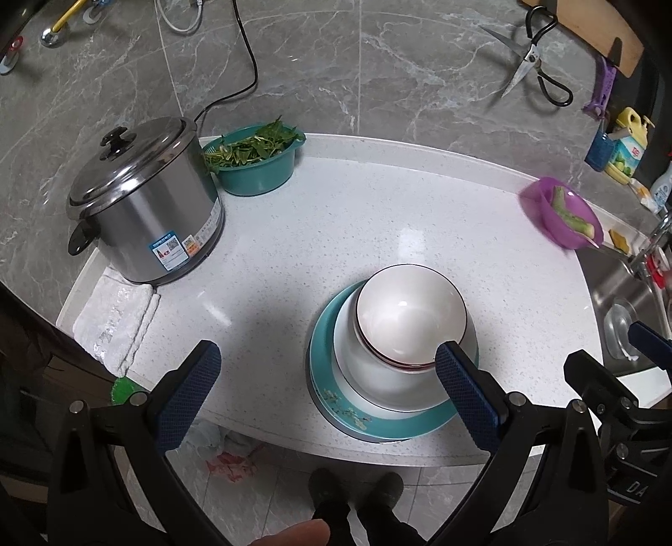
Please give distance of the spot at pixel (x=382, y=164) from the rice cooker at (x=145, y=201). Answer in centimetres. Round it. Spell it out. forty-six centimetres
Please give distance of the spot at pixel (x=387, y=426) from the spot at pixel (x=538, y=321). Answer in centimetres. Round it. Spell it out. twenty-nine centimetres
Please give distance of the spot at pixel (x=464, y=207) from the spot at pixel (x=500, y=109). Answer in centimetres. Round it. Spell it out. twenty-four centimetres
Please give distance of the spot at pixel (x=298, y=323) from the spot at pixel (x=445, y=350). Answer in centimetres. Round it. Spell it out. twenty-four centimetres
How far from the camera would you say the rice cooker at (x=145, y=201) is (centimetres)? Round it. Spell it out. twenty-six centimetres
